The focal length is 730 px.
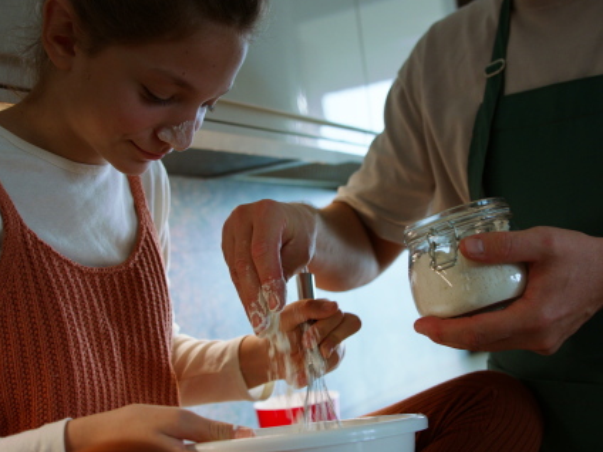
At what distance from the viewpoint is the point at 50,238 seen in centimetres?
82

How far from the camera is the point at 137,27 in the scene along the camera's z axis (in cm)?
77

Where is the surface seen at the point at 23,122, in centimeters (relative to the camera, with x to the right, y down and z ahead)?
(-31, -12, 84)

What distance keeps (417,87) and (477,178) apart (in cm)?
21

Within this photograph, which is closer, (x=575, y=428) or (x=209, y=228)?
(x=575, y=428)

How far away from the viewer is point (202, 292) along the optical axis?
5.48ft

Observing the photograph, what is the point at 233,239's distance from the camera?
2.74 ft

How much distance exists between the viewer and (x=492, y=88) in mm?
1000

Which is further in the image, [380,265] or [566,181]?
[380,265]

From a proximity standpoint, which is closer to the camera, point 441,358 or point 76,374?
point 76,374

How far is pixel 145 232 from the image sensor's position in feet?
3.05

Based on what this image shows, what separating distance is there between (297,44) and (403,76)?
11.8 inches

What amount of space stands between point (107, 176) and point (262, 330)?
290 millimetres

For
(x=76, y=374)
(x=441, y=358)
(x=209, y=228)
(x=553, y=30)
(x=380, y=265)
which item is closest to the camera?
(x=76, y=374)

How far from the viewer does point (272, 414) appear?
147 cm

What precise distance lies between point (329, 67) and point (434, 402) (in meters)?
0.80

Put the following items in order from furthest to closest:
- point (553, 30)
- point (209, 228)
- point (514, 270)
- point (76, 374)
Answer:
point (209, 228)
point (553, 30)
point (76, 374)
point (514, 270)

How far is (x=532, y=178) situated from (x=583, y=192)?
2.8 inches

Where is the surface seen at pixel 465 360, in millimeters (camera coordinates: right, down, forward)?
(586, 480, 2559)

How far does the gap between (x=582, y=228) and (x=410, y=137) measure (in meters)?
0.32

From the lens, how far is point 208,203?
66.5 inches

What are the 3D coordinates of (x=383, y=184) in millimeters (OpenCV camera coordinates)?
(127, -65, 1125)

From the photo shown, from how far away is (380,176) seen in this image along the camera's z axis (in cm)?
113
